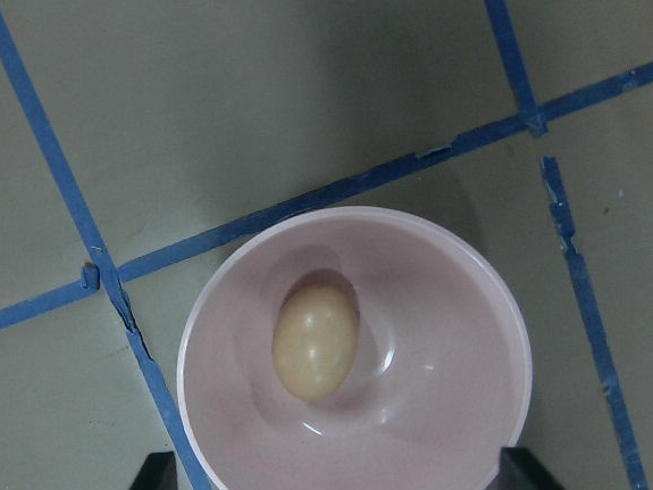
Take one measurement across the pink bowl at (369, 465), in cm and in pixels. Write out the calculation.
True span ≈ 15.3 cm
Edge pixels: (177, 375), (530, 375)
Span in the image = 530 - 177 = 353 px
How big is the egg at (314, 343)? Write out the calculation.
True span ≈ 5.9 cm
Edge pixels: (310, 401), (319, 283)
Span in the image = √((319 - 310)² + (401 - 283)²) = 118 px
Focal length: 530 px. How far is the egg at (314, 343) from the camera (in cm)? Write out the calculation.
Depth = focal length · true span / span in the image = 530 · 5.9 / 118 = 26.5 cm
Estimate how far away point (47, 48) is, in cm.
26.5
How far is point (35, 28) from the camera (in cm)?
26.3
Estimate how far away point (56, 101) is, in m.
0.269
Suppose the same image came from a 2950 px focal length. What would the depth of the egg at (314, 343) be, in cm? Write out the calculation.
Depth = focal length · true span / span in the image = 2950 · 5.9 / 118 = 147.5 cm
